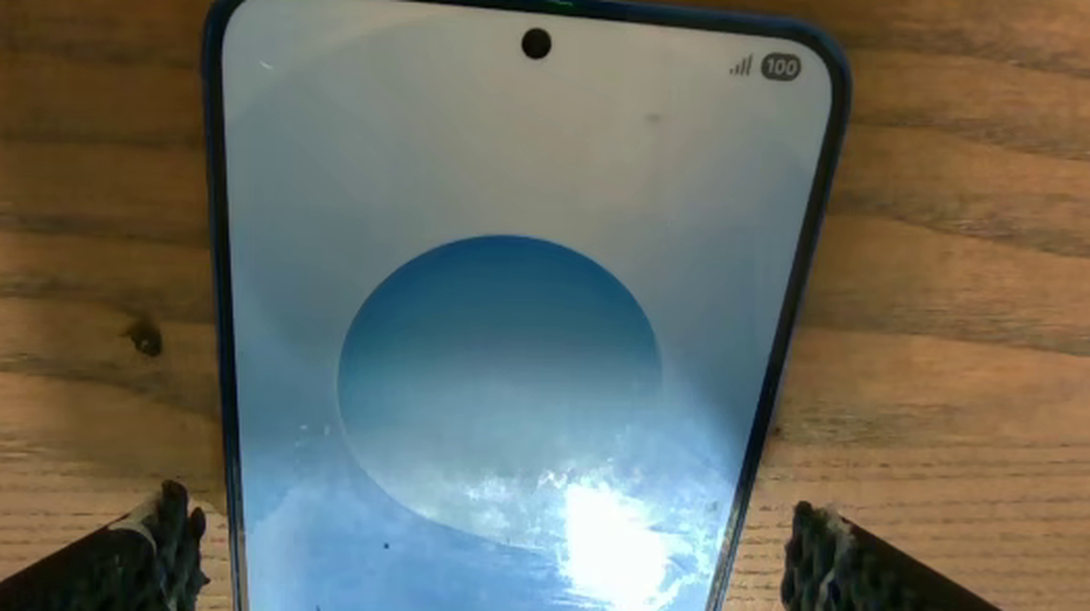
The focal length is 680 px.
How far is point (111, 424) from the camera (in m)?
0.100
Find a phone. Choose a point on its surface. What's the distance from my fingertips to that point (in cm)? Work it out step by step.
Where the fingertips would meet: pixel (491, 549), depth ≈ 9.5 cm
Phone: pixel (523, 167), depth ≈ 8.8 cm
Ahead = object depth - fingertip depth = 8.8 - 9.5 = -0.7 cm
Right of the fingertips ≈ 0.4 cm
Down from the fingertips ≈ -5.2 cm
Distance = sqrt(ahead^2 + right^2 + down^2) = sqrt((-0.7)^2 + 0.4^2 + (-5.2)^2) = 5.3 cm
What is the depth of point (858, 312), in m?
0.100
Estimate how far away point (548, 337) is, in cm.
9.6
